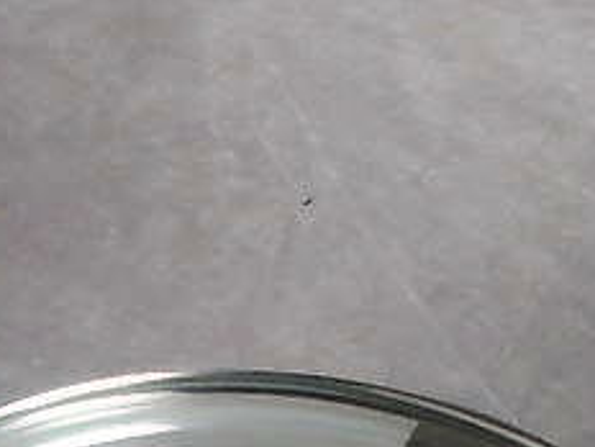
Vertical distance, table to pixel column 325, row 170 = 0 mm.
